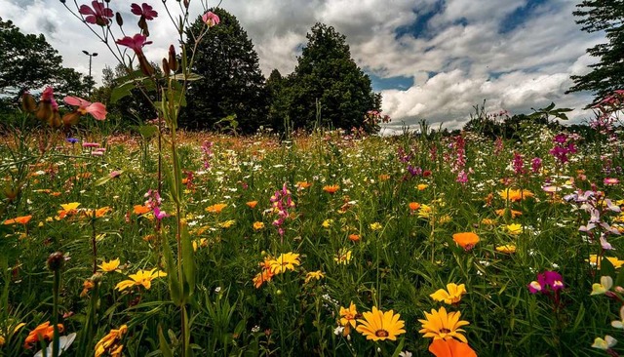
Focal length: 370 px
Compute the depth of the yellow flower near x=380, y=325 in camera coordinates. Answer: 19 inches
